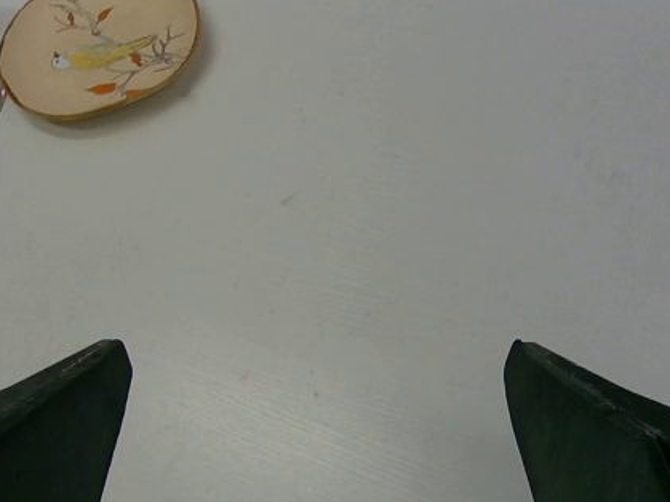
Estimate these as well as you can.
Where along the depth axis is pixel (536, 224), counting from the camera?
=> around 47.6 cm
At what distance from the camera does pixel (570, 55) appear?
=> around 55.3 cm
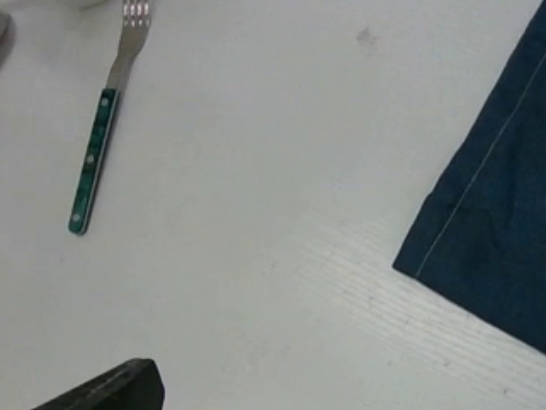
Where along the depth axis is pixel (392, 84), counting from the camera?
=> around 45.5 cm
At what distance from the camera does pixel (174, 325) appear?
=> around 45.9 cm
